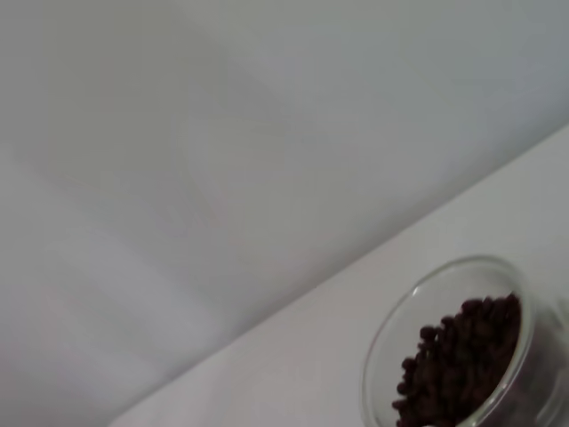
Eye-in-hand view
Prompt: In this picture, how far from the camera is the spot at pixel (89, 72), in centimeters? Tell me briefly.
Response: The spot at pixel (89, 72) lies at roughly 46.2 centimeters from the camera.

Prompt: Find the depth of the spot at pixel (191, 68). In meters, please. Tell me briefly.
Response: Relative to the camera, the spot at pixel (191, 68) sits at a depth of 0.436 meters.

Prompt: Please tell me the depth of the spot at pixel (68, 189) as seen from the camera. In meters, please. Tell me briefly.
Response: The distance between the lens and the spot at pixel (68, 189) is 0.562 meters.

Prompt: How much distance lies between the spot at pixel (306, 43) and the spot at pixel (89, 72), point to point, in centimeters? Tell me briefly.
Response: distance from the spot at pixel (306, 43) to the spot at pixel (89, 72) is roughly 19.3 centimeters

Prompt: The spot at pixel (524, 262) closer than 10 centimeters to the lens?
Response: no

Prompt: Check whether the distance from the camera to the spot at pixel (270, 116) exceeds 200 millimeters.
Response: yes

